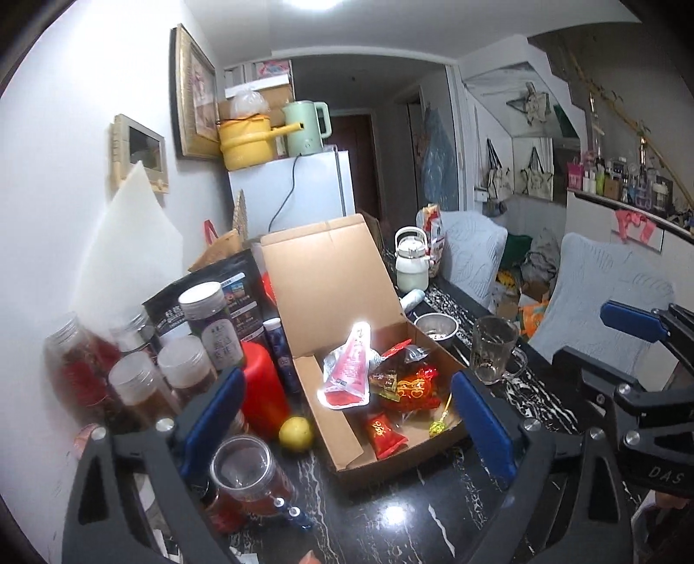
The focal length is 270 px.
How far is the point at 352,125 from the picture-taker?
11.208 feet

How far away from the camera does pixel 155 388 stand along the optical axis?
0.704ft

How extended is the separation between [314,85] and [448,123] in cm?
136.5

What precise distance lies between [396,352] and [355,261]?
0.210 m

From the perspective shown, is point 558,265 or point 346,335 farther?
point 558,265

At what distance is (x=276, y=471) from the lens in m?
0.258

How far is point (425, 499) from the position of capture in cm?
27.0

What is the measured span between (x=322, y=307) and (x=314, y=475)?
0.295 metres

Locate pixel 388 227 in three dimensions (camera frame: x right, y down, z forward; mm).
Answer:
(610, -930, 3670)

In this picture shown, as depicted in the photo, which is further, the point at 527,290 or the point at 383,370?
the point at 527,290

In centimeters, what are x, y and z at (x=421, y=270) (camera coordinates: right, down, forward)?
(21.7, -6.5, 74.3)

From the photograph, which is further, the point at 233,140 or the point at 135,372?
the point at 233,140

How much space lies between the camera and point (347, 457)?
0.884 feet

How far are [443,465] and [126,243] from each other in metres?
0.623

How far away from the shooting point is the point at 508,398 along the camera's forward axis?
393mm

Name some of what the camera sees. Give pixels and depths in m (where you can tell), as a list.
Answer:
- lemon [296,434]: 0.352 m
- small red packet [385,432]: 0.356 m
- pink-and-white pouch [347,373]: 0.380 m
- large red-and-gold packet [412,388]: 0.388 m
- glass mug [492,349]
- green lollipop [435,427]: 0.352 m

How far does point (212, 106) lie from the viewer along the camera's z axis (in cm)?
82.7

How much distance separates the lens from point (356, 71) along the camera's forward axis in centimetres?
174.3
